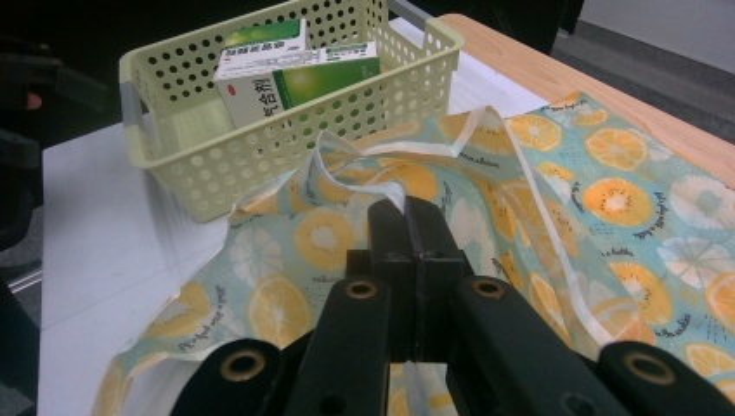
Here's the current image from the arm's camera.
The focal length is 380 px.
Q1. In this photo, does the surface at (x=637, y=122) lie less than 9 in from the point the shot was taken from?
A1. No.

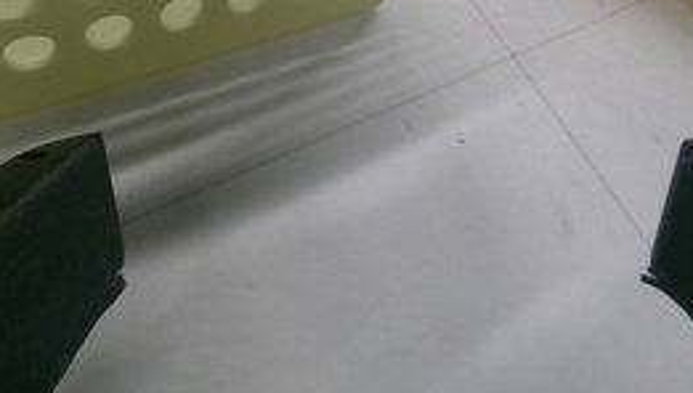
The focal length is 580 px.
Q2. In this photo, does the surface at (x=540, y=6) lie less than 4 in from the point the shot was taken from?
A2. No.

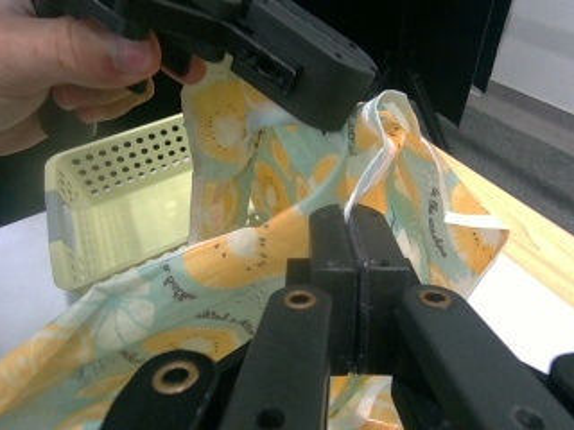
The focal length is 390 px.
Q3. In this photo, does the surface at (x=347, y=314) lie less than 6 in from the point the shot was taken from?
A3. Yes.

